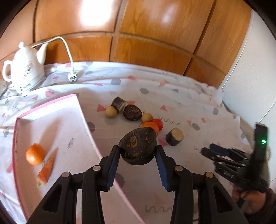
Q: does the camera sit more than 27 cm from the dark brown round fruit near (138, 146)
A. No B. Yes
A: A.
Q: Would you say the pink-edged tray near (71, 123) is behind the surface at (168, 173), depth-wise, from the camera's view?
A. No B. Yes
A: B.
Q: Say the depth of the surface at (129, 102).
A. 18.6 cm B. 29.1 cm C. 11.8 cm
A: B.
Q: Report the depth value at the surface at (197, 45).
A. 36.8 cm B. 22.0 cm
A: A.
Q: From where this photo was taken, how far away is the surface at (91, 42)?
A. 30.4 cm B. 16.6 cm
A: A.
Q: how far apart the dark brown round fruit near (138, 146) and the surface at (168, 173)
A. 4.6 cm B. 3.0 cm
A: A.
